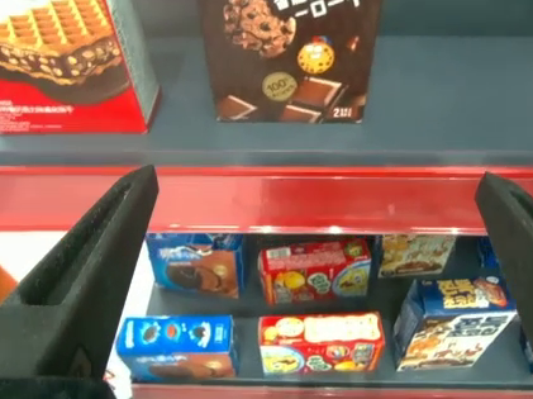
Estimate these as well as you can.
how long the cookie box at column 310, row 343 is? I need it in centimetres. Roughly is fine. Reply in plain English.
It's 13 centimetres long.
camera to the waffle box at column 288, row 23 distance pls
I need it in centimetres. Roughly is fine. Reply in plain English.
18 centimetres or so.
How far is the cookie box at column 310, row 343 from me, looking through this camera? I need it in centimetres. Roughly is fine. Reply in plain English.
Approximately 42 centimetres.
